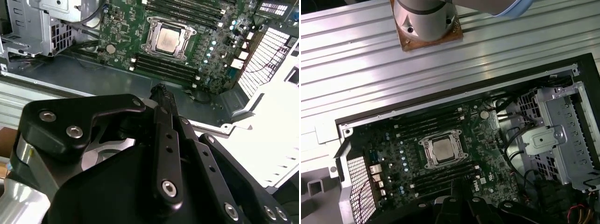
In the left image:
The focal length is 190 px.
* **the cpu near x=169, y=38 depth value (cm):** 37.9
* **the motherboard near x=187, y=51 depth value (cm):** 39.8
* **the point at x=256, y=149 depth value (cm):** 55.5
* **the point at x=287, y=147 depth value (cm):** 54.2
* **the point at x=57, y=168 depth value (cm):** 7.1
